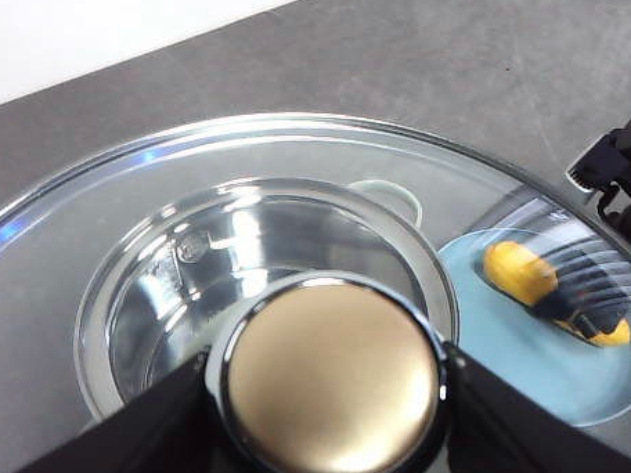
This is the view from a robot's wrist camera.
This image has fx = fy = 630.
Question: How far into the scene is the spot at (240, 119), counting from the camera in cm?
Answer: 26.5 centimeters.

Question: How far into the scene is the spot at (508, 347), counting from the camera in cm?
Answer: 52.7 centimeters.

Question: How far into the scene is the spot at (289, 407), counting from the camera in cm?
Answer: 10.1 centimeters.

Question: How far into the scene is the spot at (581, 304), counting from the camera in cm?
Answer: 50.4 centimeters.

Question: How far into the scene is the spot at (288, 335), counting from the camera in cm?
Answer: 10.9 centimeters.

